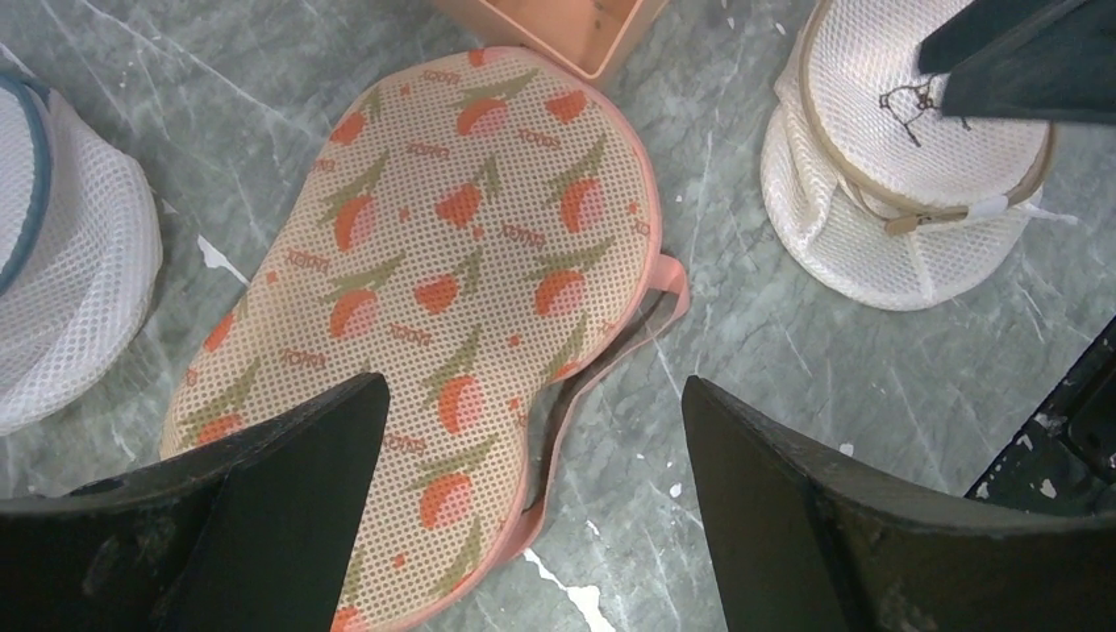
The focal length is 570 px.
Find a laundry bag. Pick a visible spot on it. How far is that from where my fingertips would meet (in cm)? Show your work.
Where the fingertips would meet: pixel (533, 386), depth ≈ 14.9 cm
Laundry bag: pixel (904, 187), depth ≈ 30.8 cm
Ahead = object depth − fingertip depth = 30.8 − 14.9 = 15.9 cm
Right of the fingertips ≈ 19.7 cm
Down from the fingertips ≈ -9.0 cm
Distance = √(ahead² + right² + down²) = √(15.9² + 19.7² + (-9.0)²) = 26.9 cm
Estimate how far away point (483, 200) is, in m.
0.275
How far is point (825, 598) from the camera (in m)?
0.071
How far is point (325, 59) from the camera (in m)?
0.331
